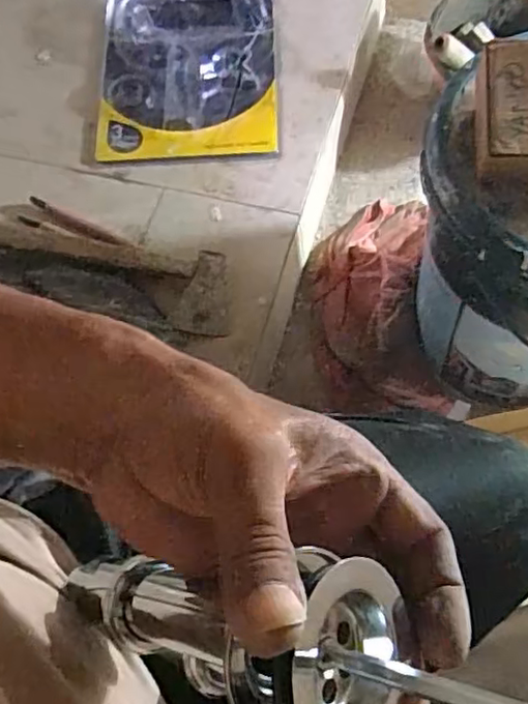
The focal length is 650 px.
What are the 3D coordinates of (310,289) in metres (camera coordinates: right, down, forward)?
(0.071, -0.092, 0.966)

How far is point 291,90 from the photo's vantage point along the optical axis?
0.98 meters

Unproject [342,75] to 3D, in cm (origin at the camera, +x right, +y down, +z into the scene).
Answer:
(12.3, -42.5, 100.2)

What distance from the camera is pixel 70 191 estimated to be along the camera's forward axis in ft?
3.09

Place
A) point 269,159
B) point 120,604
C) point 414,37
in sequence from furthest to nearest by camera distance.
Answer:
point 414,37 → point 269,159 → point 120,604

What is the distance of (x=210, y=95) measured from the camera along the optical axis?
3.181 feet

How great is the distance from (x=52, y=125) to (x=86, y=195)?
15.1 cm

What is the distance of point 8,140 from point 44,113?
66 mm

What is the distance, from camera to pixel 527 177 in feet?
1.85

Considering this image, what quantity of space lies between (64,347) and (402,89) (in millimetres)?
1026

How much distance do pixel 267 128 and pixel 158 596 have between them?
2.581ft

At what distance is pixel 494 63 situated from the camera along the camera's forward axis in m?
0.57

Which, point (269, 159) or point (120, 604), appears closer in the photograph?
point (120, 604)

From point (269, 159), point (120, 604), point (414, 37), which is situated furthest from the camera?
point (414, 37)

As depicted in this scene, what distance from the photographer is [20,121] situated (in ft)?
3.35

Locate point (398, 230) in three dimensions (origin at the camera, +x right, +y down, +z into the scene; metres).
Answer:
(0.208, -0.187, 0.989)

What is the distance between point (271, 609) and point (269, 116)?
880 millimetres

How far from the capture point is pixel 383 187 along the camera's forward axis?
1049 mm

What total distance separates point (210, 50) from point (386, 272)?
1.440ft

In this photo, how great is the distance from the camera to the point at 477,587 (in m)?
0.48

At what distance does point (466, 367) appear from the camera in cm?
83.5

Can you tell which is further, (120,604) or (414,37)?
(414,37)
